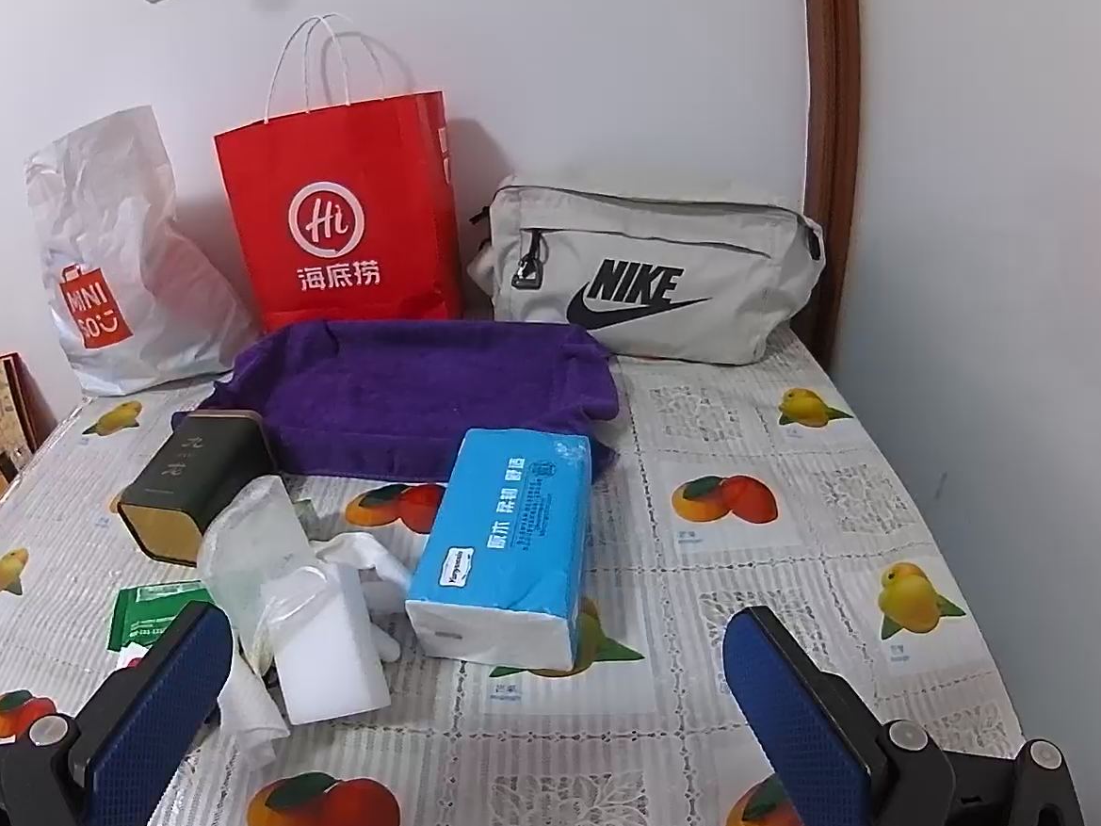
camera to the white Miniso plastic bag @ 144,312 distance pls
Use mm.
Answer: 539
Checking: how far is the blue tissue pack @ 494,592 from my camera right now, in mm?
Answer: 294
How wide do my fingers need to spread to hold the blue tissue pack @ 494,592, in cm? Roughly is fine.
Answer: 9
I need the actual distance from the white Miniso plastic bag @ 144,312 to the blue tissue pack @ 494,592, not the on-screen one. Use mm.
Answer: 492
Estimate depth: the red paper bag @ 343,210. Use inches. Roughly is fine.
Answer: 22
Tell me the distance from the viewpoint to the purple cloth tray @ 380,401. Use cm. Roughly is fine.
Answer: 55
